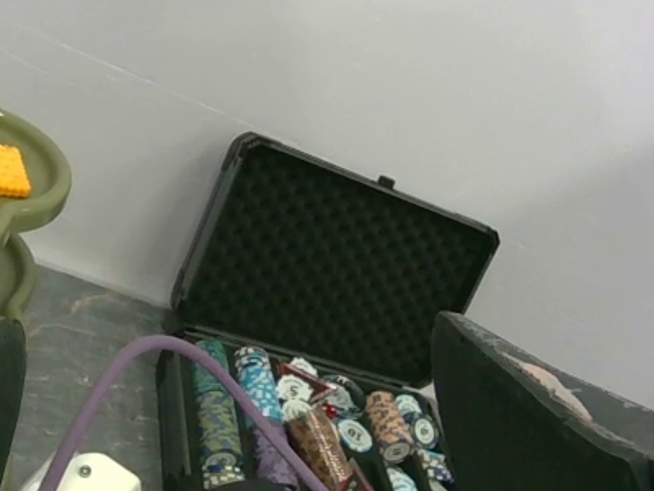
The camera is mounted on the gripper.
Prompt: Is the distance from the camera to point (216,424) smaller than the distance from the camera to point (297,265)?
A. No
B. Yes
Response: B

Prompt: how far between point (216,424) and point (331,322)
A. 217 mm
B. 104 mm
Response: A

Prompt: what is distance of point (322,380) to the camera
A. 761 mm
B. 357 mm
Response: A

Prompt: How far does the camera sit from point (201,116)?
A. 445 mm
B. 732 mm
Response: B

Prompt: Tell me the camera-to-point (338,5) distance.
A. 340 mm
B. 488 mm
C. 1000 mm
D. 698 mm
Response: D

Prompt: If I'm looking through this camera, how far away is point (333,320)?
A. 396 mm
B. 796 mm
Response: B

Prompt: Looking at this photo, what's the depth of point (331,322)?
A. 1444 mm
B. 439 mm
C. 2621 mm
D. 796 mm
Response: D

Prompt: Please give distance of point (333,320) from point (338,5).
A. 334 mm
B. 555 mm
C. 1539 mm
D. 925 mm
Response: A

